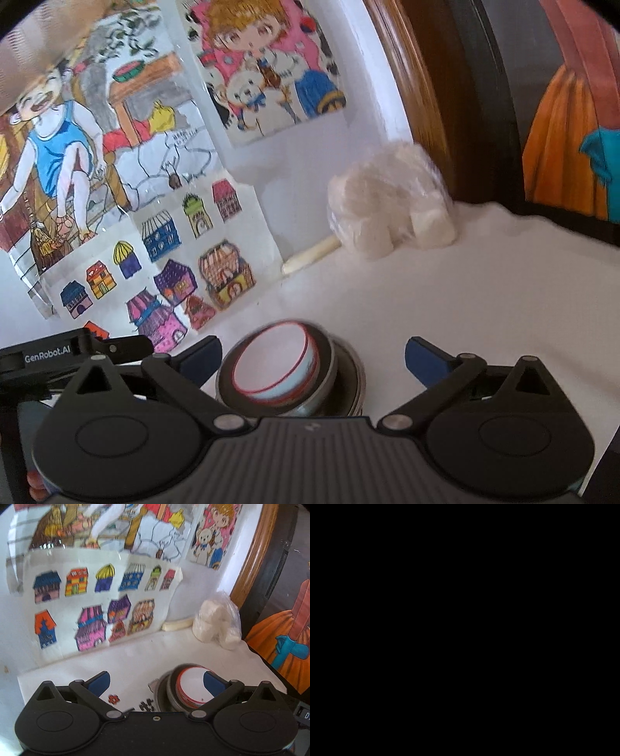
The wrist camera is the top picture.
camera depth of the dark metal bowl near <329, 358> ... 25cm
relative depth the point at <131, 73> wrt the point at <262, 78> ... -12cm
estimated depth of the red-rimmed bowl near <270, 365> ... 25cm
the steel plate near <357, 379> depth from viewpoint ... 25cm
